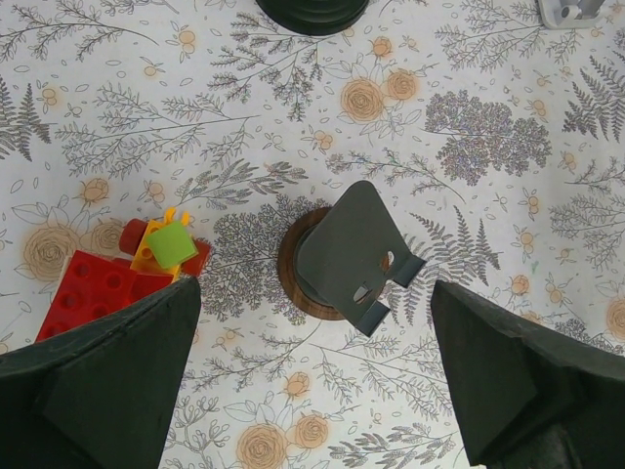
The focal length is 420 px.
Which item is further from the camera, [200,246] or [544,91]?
[544,91]

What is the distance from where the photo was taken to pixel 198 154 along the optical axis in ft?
1.129

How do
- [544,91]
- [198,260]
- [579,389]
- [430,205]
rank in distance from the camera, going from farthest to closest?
[544,91] > [430,205] > [198,260] > [579,389]

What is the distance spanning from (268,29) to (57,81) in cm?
17.5

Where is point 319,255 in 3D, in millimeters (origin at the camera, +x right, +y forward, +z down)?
(4, 238, 12)

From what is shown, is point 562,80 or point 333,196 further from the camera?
point 562,80

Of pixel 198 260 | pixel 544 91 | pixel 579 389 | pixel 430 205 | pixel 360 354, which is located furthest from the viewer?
pixel 544 91

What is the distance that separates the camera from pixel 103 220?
32.7 centimetres

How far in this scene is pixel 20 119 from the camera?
0.325m

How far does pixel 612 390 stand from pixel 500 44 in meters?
0.426

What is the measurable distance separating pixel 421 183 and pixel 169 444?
0.297 metres

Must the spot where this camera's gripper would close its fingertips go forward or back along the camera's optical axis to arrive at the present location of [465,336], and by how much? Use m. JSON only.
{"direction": "back", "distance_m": 0.033}

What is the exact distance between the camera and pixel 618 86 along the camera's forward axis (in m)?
0.422

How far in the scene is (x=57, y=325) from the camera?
0.201m

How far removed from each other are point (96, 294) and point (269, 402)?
7.18 inches

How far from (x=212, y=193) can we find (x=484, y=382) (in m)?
0.280

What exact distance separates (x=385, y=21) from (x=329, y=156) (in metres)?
0.141

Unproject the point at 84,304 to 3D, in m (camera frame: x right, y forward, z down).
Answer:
(-0.109, 0.200, 0.033)

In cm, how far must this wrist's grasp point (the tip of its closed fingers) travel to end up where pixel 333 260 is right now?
10.0

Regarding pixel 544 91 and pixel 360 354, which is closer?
pixel 360 354

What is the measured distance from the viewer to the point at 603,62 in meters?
0.422

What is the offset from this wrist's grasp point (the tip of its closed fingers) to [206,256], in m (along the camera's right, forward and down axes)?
(-0.082, 0.176, -0.003)

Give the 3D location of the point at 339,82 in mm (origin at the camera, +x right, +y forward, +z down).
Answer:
(24, 371, -134)

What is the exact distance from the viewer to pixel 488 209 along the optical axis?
383mm

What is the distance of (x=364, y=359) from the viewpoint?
349mm

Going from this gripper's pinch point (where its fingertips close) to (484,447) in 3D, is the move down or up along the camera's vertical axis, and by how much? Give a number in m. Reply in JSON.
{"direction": "down", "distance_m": 0.033}

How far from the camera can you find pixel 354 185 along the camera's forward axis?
0.235m
